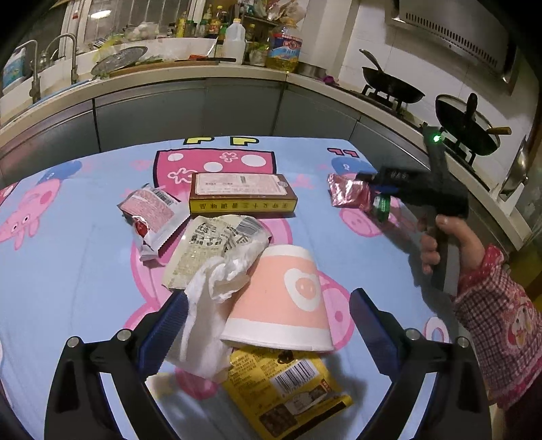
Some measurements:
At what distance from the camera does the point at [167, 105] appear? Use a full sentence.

The estimated depth of the point at [167, 105] from the camera is 52.4 centimeters.

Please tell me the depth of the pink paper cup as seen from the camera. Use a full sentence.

The camera sees the pink paper cup at a depth of 14.2 centimeters.

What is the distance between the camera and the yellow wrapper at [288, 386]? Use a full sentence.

The camera sees the yellow wrapper at [288, 386] at a depth of 13.6 centimeters.

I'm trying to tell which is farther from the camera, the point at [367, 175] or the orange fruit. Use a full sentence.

The camera can't see the orange fruit from here.

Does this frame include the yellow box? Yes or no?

yes

